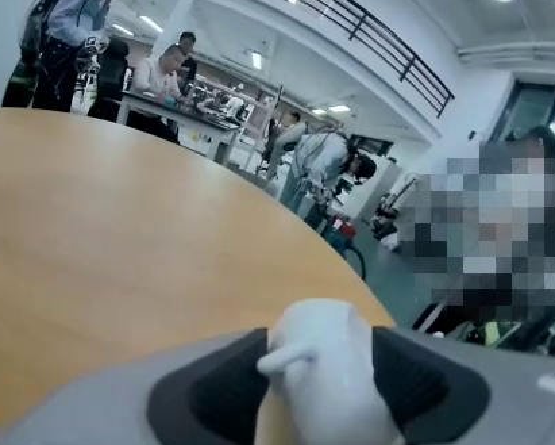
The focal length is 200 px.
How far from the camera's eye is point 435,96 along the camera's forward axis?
113.82 inches

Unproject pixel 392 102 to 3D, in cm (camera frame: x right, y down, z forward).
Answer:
(190.1, -211.6, 285.8)

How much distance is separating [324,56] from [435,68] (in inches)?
92.16

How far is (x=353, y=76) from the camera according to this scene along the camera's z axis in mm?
2661

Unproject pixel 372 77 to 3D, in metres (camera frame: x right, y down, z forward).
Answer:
(1.443, -2.379, 2.665)

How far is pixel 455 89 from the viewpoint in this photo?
277.8 centimetres

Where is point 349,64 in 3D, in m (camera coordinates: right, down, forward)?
(1.018, -2.478, 2.567)

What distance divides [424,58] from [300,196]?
381.1 cm

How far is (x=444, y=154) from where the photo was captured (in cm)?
291.1

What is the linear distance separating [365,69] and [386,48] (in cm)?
74.4

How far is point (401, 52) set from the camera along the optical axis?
2.556 m

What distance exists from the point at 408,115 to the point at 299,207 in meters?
2.978

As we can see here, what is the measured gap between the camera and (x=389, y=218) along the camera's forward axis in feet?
10.766

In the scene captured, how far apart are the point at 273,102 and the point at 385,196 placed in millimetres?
2663

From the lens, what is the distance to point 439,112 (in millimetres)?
3031

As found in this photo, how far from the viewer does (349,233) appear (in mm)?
1708

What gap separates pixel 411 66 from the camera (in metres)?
2.670

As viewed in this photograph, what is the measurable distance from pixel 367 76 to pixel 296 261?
365.8 cm
